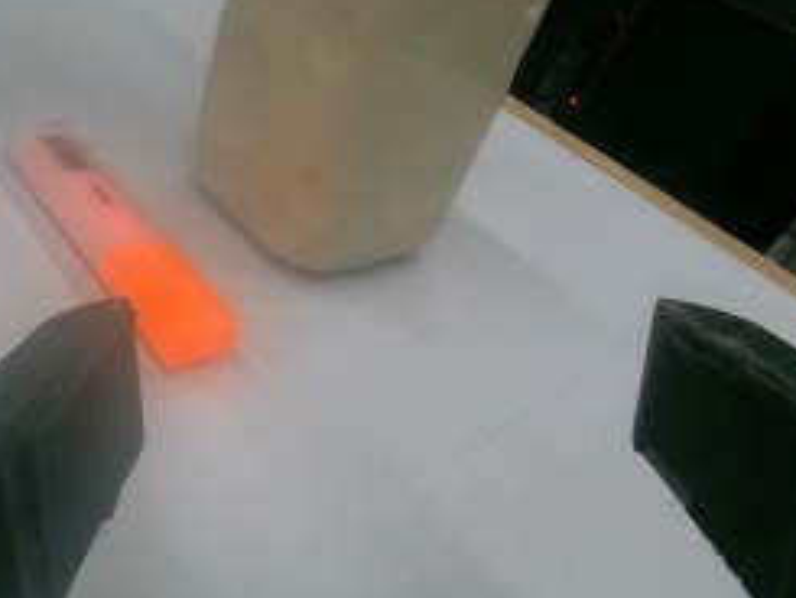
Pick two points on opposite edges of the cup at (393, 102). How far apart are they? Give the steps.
True span ≈ 10.1 cm
Edges: (203, 102), (501, 102)
Span in the image = 501 - 203 = 298 px
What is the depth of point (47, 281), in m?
0.205
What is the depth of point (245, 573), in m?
0.154
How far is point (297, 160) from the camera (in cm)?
21.9
